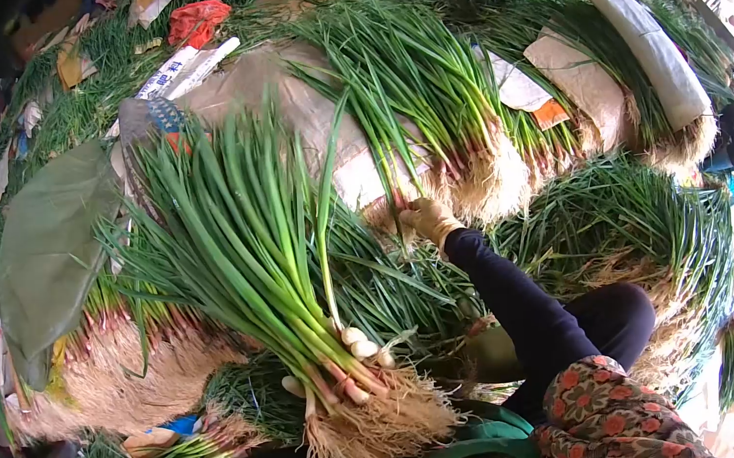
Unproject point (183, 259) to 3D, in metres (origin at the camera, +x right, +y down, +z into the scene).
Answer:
(-0.291, 0.041, 0.414)

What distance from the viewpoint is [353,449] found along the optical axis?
236 millimetres

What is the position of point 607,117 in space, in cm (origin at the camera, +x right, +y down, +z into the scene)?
(70.0, -35.9, 65.1)

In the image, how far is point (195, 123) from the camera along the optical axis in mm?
537

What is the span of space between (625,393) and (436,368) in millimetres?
422

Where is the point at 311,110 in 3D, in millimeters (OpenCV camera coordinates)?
(-119, -243, 584)

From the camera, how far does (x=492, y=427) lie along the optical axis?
12.84 inches

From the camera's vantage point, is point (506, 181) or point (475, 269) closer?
point (475, 269)

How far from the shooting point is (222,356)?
49.3 cm

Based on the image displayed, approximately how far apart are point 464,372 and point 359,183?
42.1 cm

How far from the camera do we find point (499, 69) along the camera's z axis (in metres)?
0.729

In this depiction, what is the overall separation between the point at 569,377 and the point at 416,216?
1.260 feet

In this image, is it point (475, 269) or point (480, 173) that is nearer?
point (475, 269)

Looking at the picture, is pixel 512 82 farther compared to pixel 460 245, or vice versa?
pixel 512 82

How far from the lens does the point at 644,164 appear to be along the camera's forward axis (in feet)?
2.165

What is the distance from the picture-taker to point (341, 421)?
258 millimetres

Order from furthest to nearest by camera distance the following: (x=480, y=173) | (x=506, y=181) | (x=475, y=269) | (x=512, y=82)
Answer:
(x=512, y=82) > (x=506, y=181) > (x=480, y=173) > (x=475, y=269)

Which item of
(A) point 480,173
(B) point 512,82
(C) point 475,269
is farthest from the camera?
(B) point 512,82

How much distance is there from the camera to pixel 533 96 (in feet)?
2.334

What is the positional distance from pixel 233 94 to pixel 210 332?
54.3 cm

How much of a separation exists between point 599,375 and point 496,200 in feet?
1.618

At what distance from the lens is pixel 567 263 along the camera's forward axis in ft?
2.088

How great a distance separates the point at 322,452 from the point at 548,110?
912 mm
